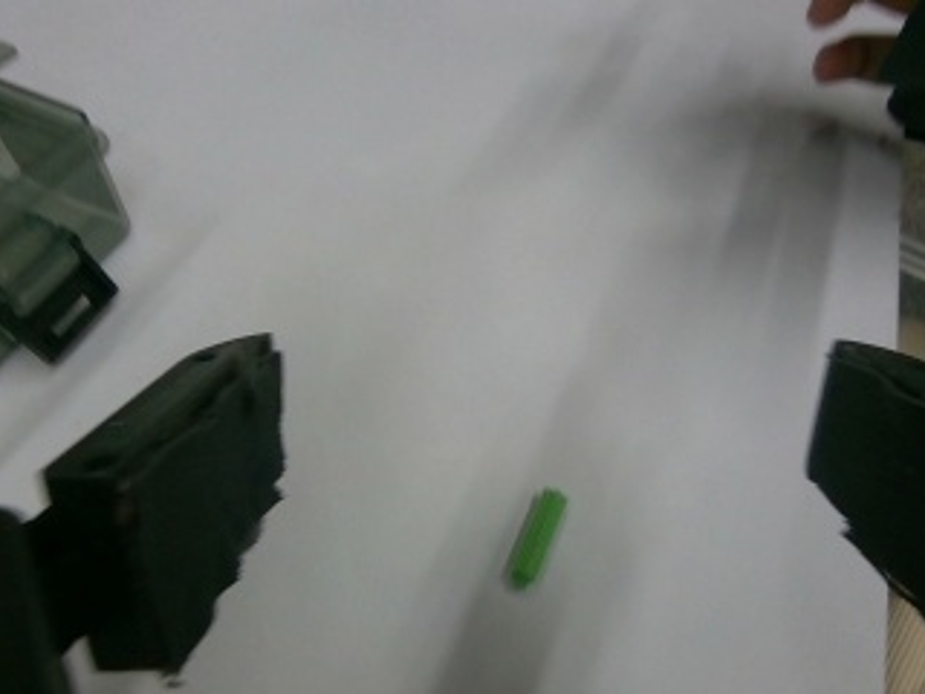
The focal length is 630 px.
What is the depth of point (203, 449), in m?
0.07
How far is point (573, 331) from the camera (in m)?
0.20
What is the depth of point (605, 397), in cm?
18.7
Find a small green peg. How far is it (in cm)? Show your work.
Pixel: (536, 536)
Edge pixels: (515, 591), (556, 489)
Apparent size = √((556 - 515)² + (591 - 489)²) = 110 px
Physical size ≈ 2.7 cm
Distance = focal length × physical size / apparent size = 630 × 2.7 / 110 = 15.5 cm
